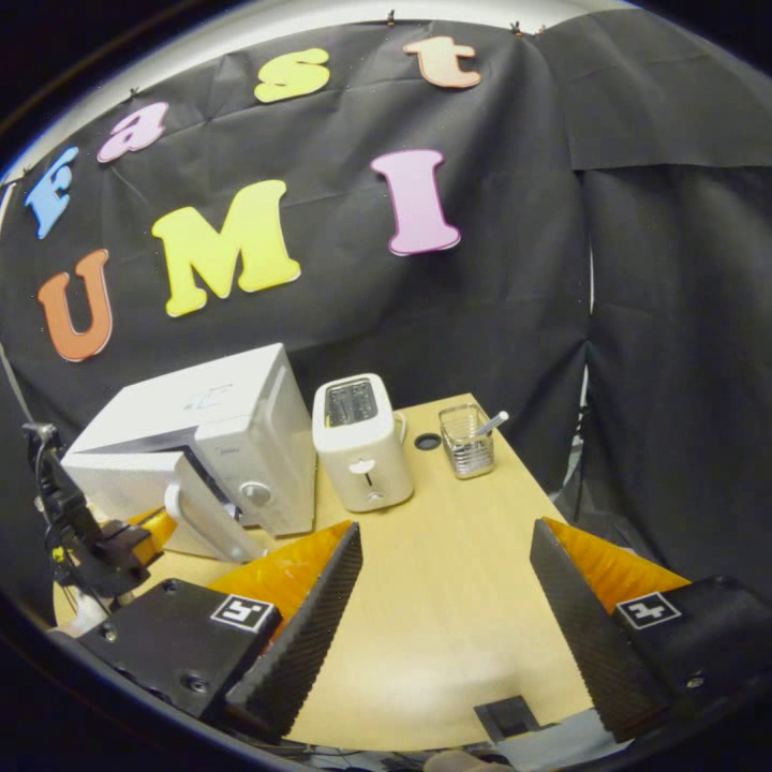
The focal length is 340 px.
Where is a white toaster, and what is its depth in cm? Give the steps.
Position in the image: (360, 442)
Edge pixels: (317, 454), (400, 434)
Size in pixels = sqrt((400 - 317)^2 + (454 - 434)^2) = 85 px
True size: about 12.6 cm
Distance = focal length * true size / size in pixels = 340 * 12.6 / 85 = 50.4 cm
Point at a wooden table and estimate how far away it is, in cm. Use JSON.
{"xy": [440, 600], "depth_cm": 37.1}
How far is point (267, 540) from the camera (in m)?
0.468
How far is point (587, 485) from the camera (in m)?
1.212
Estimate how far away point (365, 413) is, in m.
0.534
